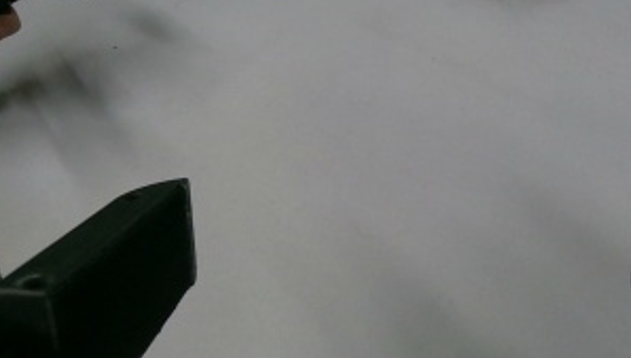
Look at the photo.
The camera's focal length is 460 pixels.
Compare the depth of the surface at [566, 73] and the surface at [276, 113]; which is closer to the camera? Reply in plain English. The nearer one is the surface at [566, 73].
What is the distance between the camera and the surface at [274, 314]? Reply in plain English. Looks like 0.212 meters.
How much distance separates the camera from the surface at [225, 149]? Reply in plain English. That's 0.282 meters.
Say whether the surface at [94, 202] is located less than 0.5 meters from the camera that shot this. yes
